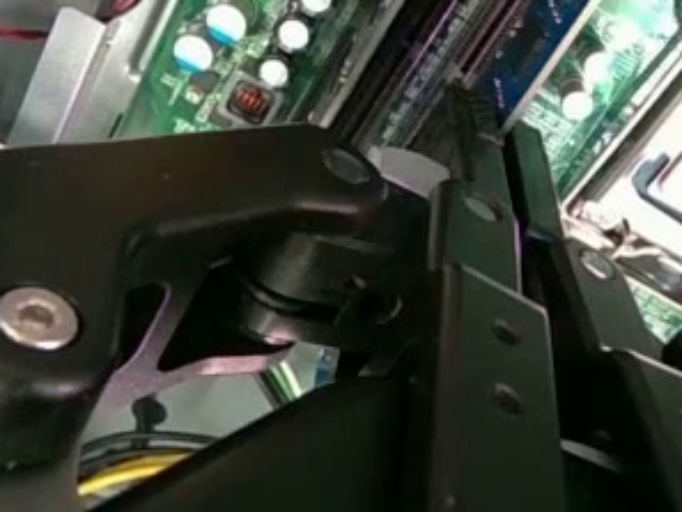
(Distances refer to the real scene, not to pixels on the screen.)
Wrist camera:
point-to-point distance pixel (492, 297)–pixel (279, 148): 0.033 m
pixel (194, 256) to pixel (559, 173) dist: 0.114 m
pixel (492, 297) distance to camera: 0.102 m
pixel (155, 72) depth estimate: 0.194 m
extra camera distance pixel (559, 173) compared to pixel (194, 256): 0.094 m
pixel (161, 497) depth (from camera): 0.072 m
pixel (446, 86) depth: 0.183 m
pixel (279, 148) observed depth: 0.114 m
